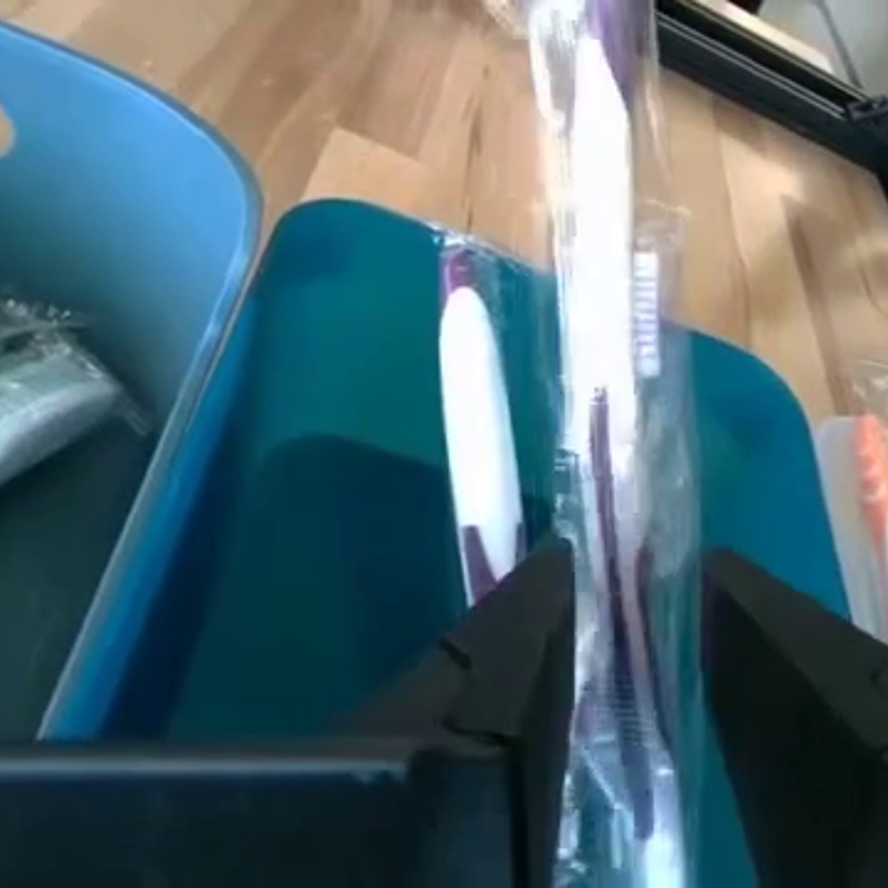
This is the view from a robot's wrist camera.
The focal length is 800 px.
[request] Would light from a torch held at the white toothbrush located at (474, 420) have to travel right or left across the picture to reach the purple-tinted toothbrush located at (617, 321)?
[reply] right
[request] In this photo, which edge of the purple-tinted toothbrush located at (617, 321) faces toward the white toothbrush located at (474, 420): left or right?
[reply] left
